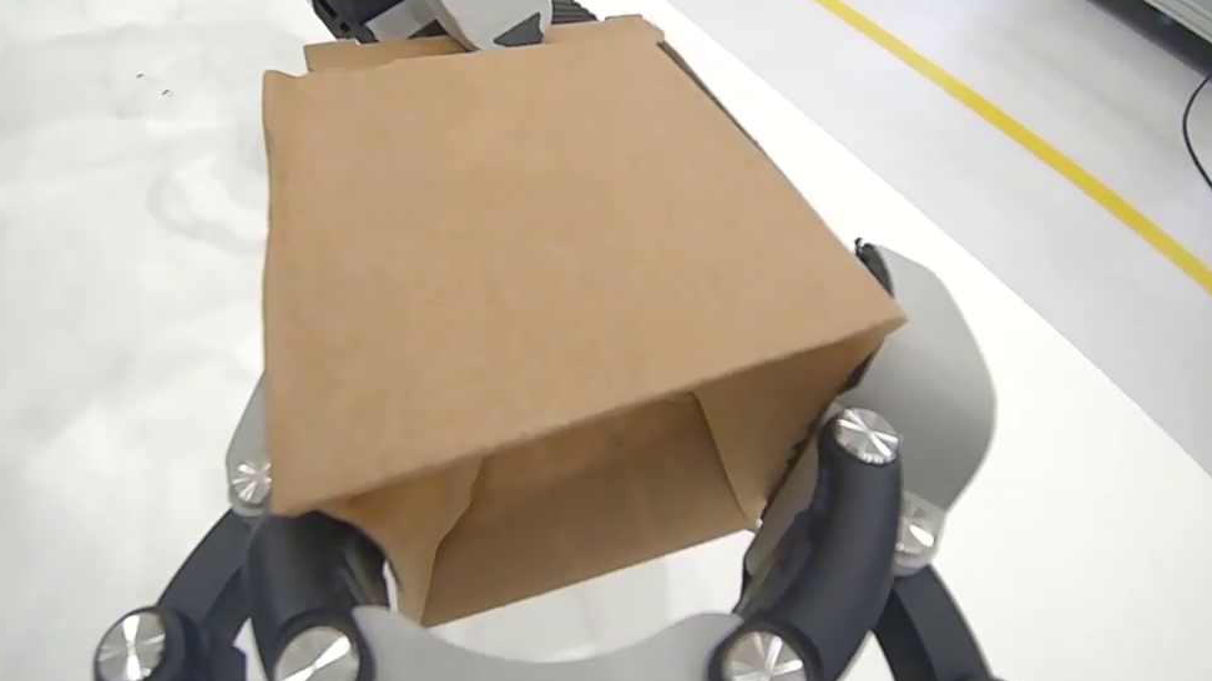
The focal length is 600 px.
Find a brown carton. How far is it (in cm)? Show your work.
Position in the image: (560, 328)
Opposite edges: (266, 344), (882, 291)
Apparent size = sqrt((882 - 266)^2 + (344 - 291)^2) = 618 px
Real size ≈ 8.0 cm
Distance = focal length * real size / apparent size = 600 * 8.0 / 618 = 7.8 cm
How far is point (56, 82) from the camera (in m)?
0.33
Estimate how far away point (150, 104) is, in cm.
33.2
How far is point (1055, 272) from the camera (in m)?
1.25
